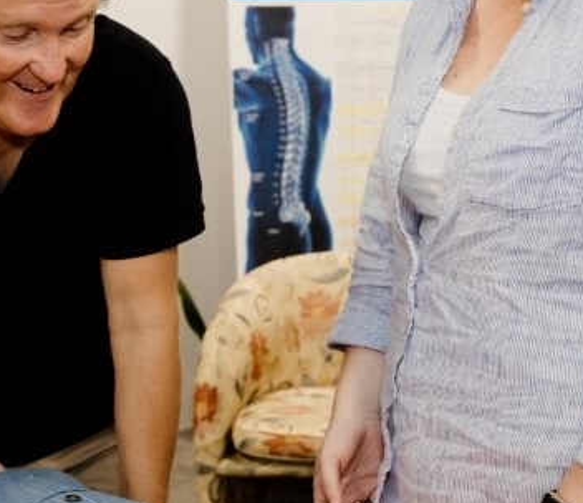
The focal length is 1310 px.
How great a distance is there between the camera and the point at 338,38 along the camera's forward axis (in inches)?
179

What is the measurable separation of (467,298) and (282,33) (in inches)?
129

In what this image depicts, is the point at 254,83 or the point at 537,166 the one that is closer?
the point at 537,166

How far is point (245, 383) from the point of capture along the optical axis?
3.45m

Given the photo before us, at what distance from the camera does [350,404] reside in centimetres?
157

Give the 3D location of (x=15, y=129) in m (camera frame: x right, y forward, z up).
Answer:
(-0.32, 1.52, 0.14)

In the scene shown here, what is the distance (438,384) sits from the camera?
4.41ft

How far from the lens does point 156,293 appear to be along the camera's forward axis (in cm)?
169

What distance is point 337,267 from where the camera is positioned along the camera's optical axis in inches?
149

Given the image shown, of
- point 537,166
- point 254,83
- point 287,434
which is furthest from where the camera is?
point 254,83

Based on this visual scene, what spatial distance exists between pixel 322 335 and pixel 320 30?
1291 millimetres

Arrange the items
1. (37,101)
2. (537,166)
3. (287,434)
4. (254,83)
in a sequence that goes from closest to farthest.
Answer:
1. (537,166)
2. (37,101)
3. (287,434)
4. (254,83)

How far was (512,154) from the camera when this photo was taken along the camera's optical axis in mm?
1247

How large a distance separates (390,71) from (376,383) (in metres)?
3.11

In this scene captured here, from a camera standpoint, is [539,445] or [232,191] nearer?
[539,445]

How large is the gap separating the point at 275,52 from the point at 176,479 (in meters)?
1.49

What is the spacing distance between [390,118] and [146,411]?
532 millimetres

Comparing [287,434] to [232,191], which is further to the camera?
[232,191]

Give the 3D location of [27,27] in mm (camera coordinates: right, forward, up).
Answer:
(-291, 1434, 247)

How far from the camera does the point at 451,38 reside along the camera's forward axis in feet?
4.73

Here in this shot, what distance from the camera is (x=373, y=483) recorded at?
1.59 m

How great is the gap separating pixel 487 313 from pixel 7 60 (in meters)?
0.60

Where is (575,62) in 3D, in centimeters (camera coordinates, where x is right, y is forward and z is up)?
(27, 123, 18)
